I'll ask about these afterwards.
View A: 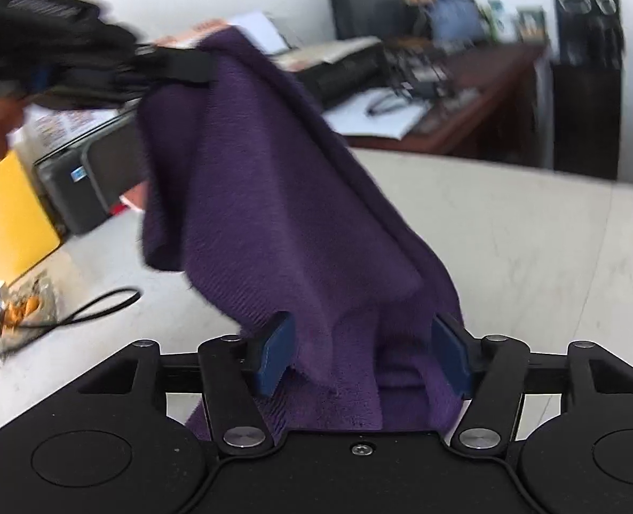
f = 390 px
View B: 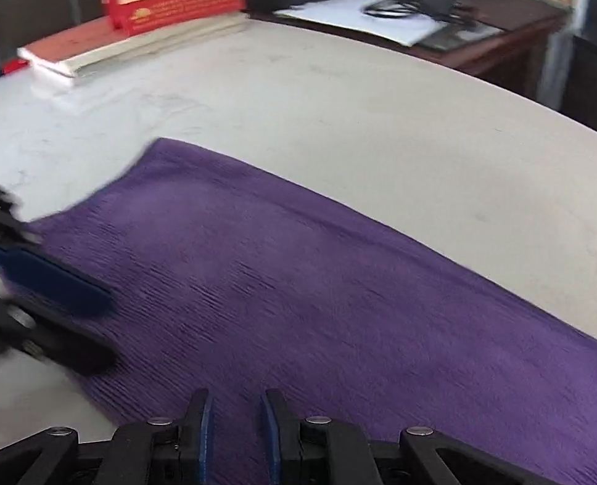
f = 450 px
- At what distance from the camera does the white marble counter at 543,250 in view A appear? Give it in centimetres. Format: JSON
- {"answer_cm": 35.3}
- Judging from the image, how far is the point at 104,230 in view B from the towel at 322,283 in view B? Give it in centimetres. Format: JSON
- {"answer_cm": 13.2}
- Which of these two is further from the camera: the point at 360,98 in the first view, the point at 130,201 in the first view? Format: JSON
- {"answer": "point at 360,98 in the first view"}
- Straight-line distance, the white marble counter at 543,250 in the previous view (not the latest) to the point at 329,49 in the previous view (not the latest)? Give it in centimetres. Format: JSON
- {"answer_cm": 85.4}
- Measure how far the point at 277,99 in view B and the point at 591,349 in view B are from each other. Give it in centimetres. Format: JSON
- {"answer_cm": 32.5}
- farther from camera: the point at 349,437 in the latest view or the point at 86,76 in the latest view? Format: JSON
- {"answer": "point at 86,76 in the latest view"}
